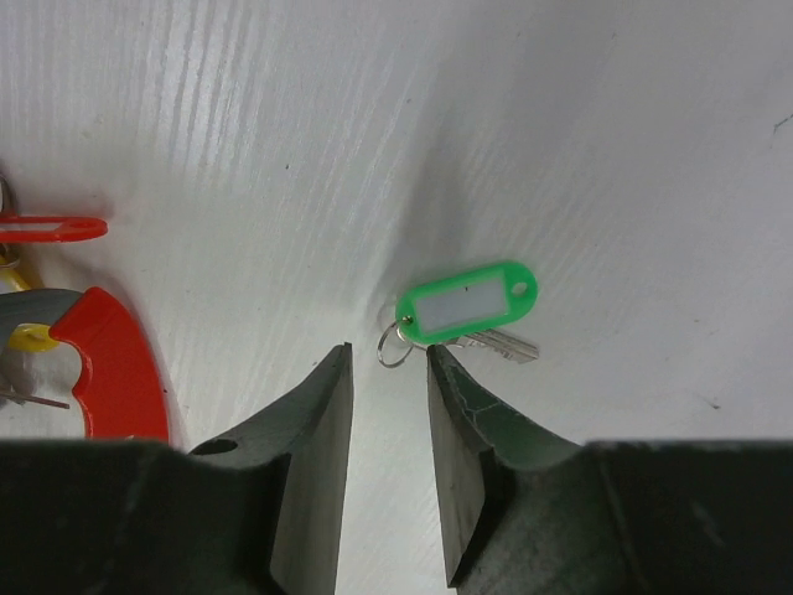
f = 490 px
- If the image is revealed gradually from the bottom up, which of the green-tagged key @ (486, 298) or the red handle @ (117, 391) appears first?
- The red handle
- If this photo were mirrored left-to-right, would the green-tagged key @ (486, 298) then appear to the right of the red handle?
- No
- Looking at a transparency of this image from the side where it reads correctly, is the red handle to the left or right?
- Left
